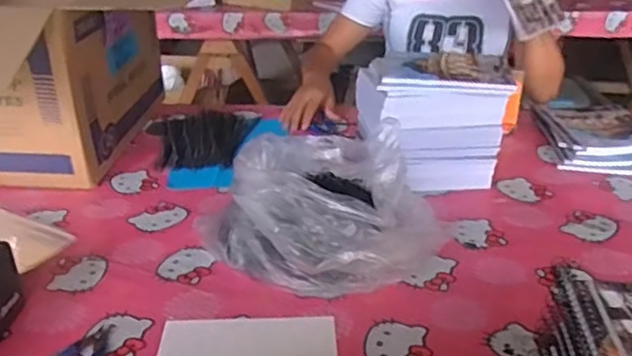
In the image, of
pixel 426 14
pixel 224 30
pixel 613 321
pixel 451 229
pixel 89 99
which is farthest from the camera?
pixel 224 30

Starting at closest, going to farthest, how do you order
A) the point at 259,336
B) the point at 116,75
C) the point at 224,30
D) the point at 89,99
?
the point at 259,336
the point at 89,99
the point at 116,75
the point at 224,30

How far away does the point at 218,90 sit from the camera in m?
2.711

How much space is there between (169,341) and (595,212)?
67.3 centimetres

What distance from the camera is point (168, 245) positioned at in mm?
917

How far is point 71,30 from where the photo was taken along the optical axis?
996 mm

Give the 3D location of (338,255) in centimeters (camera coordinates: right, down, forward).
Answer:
(2.5, 8.7, 73.2)

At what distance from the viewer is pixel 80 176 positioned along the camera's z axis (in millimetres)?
1069

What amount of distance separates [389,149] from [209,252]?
289 millimetres

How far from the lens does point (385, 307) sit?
78.9cm

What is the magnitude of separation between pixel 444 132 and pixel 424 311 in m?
0.322

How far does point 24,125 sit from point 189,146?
0.278 metres

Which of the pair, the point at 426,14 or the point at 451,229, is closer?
the point at 451,229

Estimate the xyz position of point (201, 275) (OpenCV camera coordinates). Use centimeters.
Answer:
(-15.0, 12.8, 85.4)

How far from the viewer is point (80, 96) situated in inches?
40.69

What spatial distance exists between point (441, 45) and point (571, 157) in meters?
0.452

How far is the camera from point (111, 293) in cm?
82.5

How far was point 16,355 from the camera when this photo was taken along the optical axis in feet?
2.297

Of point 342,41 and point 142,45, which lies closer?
point 142,45

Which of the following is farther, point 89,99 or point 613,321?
point 89,99

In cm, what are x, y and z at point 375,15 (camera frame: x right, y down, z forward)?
(14.2, -39.0, 155.6)

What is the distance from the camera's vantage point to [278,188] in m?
0.787

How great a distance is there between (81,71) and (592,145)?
2.824 ft
